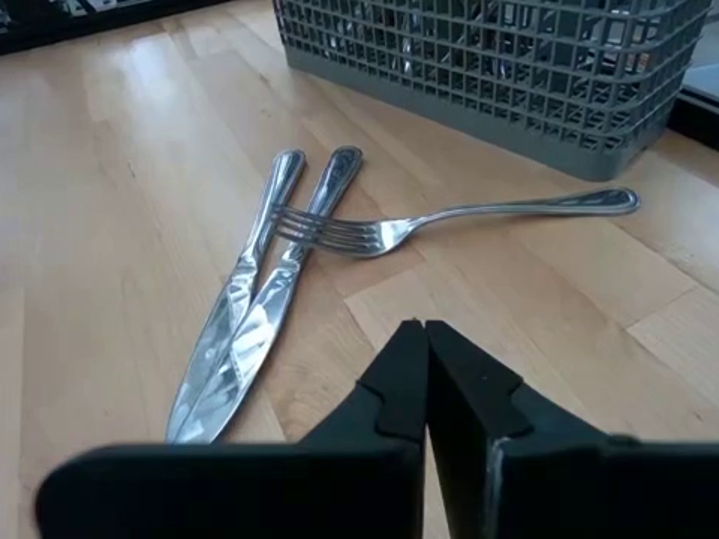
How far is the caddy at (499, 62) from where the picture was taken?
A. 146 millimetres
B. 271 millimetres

B

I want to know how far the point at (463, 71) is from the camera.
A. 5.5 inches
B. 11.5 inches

B

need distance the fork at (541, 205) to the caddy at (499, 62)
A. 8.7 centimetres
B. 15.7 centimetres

A

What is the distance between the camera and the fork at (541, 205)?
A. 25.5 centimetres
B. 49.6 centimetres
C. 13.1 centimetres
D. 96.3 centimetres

A

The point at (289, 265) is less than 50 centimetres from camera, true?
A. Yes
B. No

A

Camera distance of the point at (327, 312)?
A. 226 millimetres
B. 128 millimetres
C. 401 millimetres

A

